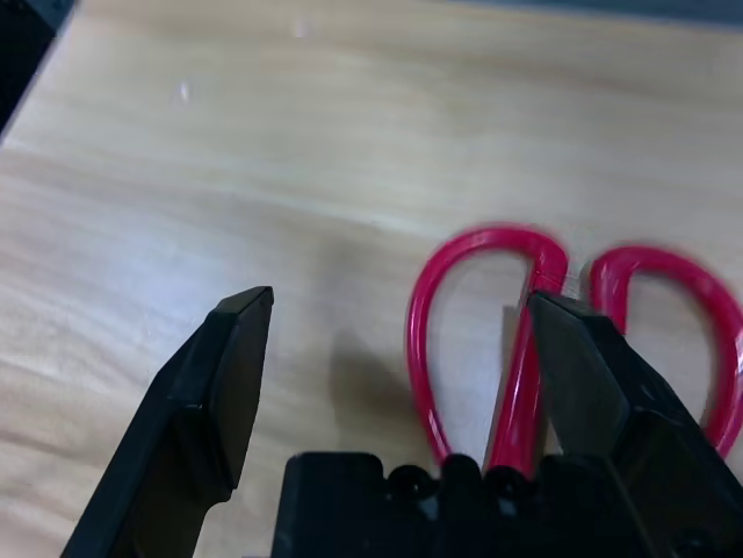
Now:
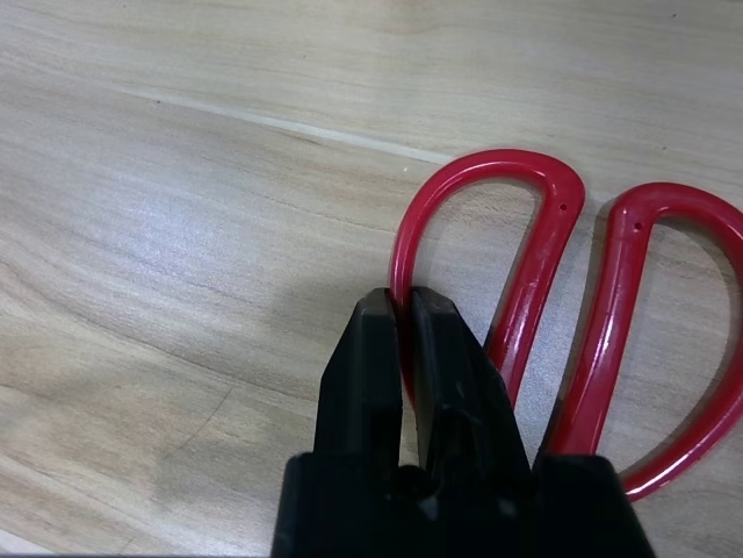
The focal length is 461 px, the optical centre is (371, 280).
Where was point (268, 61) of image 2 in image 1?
[332, 159]
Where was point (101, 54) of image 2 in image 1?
[181, 154]
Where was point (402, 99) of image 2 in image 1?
[454, 190]
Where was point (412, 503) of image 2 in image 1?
on the gripper
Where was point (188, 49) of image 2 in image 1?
[260, 149]
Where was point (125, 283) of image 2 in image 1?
hidden
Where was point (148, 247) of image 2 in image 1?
hidden
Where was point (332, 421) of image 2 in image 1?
on the gripper
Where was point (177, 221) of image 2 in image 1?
hidden
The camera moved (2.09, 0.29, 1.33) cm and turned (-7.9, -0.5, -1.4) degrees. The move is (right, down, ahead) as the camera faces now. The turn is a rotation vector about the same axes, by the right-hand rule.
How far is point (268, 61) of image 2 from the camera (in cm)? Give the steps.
In image 1: (332, 159)
Lens distortion: small
With the camera's turn undone = (332, 159) rotated by (7.9, 0.5, 1.4) degrees = (338, 87)
Parallax in x = 338 - 268 = 70 px
Pixels from centre = 338 - 371 = -33 px
Depth = (focal length · move right - pixels from centre · move ahead) / parallax = (461 · 2.09 - (-33) · 1.33) / 70 = (963.49 - (-43.89)) / 70 = 1007.38 / 70 = 14.4 cm
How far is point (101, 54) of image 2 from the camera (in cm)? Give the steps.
In image 1: (181, 154)
Lens distortion: small
With the camera's turn undone = (181, 154) rotated by (7.9, 0.5, 1.4) degrees = (180, 78)
Parallax in x = 180 - 101 = 79 px
Pixels from centre = 180 - 371 = -191 px
Depth = (focal length · move right - pixels from centre · move ahead) / parallax = (461 · 2.09 - (-191) · 1.33) / 79 = (963.49 - (-254.03)) / 79 = 1217.52 / 79 = 15.4 cm
